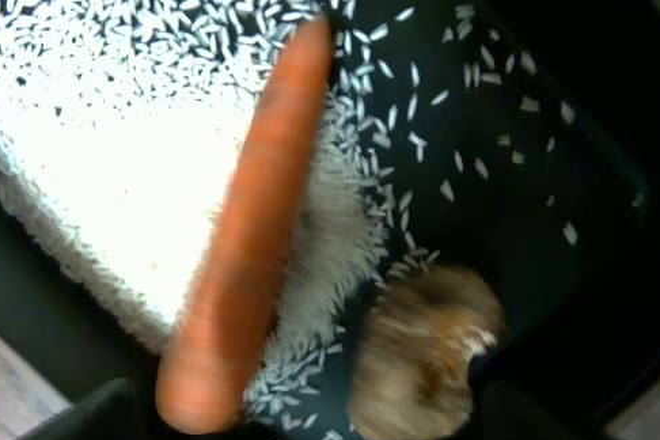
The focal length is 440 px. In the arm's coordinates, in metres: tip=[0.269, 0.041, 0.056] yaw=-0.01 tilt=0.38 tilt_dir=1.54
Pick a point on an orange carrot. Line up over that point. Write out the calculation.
Orange carrot: at (211, 357)
Going straight down, the gripper lands at: (308, 324)
Gap right in the picture ≈ -0.030 m
Gap up in the picture ≈ -0.004 m
Picture right, in the arm's axes = (cos(yaw), sin(yaw)) = (cos(-0.01), sin(-0.01)) = (1.000, -0.010)
Picture up, in the arm's axes = (-sin(yaw), cos(yaw)) = (0.010, 1.000)
Move = gap right · picture right + gap up · picture up = -0.030 · (1.000, -0.010) + (-0.004) · (0.010, 1.000) = (-0.030, -0.004) m
New position = tip + move = (0.269, 0.041) + (-0.030, -0.004) = (0.239, 0.037) m
Distance to move = √((-0.030)² + (-0.004)²) = 0.030 m
Lined up before moving (within 0.02 m)? 0.030 ≥ 0.02, so no
